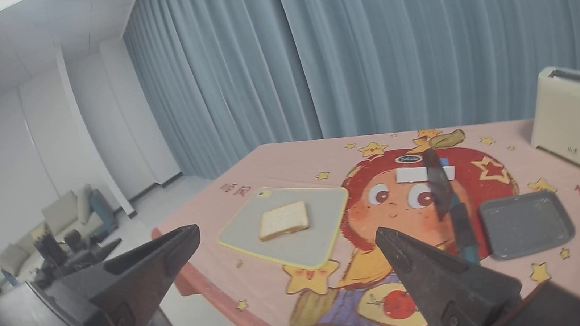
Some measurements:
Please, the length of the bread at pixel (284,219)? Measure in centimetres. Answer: 9.9
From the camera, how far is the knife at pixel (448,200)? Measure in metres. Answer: 0.211
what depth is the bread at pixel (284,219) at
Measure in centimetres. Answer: 35.5
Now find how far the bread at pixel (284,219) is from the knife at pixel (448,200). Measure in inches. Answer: 11.3
